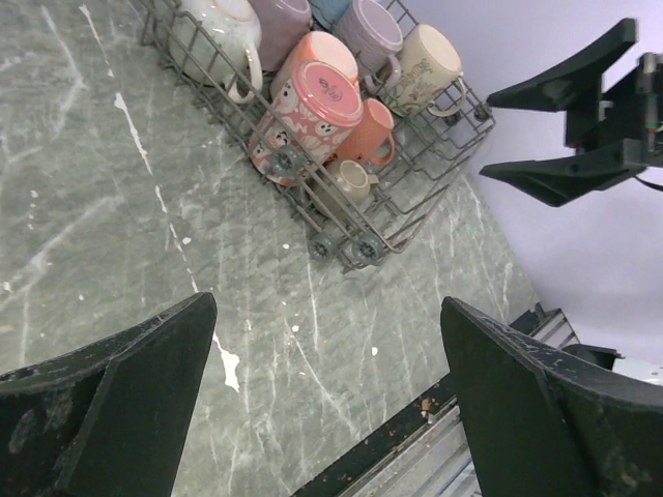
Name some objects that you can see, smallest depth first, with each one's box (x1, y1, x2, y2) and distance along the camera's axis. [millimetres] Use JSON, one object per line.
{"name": "pink ghost mug", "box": [249, 61, 364, 186], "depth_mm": 391}
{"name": "white mug", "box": [169, 0, 263, 105], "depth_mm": 422}
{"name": "purple mug", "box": [249, 0, 312, 71], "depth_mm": 489}
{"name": "orange mug", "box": [270, 31, 359, 98], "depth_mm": 489}
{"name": "orange mug", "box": [333, 98, 396, 167], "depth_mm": 511}
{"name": "purple mug", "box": [334, 0, 403, 93], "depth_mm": 586}
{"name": "white mug", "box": [379, 24, 467, 117], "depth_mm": 621}
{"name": "metal wire dish rack", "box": [140, 0, 495, 272], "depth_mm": 727}

